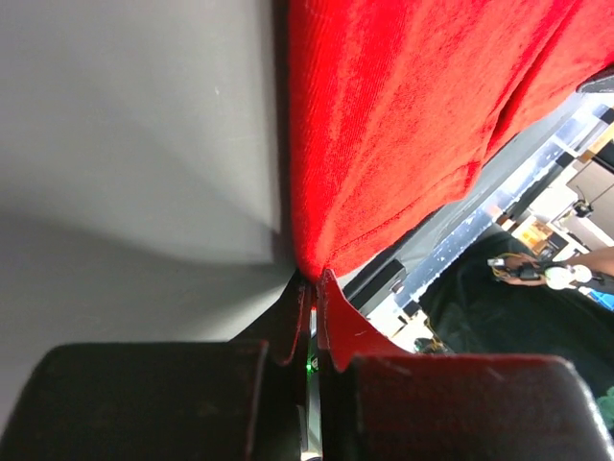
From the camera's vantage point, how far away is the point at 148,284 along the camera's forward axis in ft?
0.267

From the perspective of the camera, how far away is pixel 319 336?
84mm

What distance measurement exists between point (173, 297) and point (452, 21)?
0.093m

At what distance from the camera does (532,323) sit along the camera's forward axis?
2.758 ft

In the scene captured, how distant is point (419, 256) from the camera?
1.174 feet

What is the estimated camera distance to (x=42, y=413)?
1.22 inches

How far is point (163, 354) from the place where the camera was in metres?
0.034

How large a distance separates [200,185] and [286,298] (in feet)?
0.166

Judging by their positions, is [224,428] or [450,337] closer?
[224,428]

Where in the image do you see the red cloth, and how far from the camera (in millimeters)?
[403,126], 107 millimeters

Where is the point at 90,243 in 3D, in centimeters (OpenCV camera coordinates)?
(-3.6, 0.2, 6.1)

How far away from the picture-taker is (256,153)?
0.245 ft

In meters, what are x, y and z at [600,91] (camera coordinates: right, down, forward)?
(0.173, -0.084, 0.223)

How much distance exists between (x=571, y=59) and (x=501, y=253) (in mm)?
889

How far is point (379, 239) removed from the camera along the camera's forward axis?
0.169 metres

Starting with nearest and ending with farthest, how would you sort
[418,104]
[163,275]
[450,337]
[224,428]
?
[224,428], [163,275], [418,104], [450,337]

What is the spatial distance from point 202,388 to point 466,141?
0.492 ft

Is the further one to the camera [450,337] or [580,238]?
[580,238]
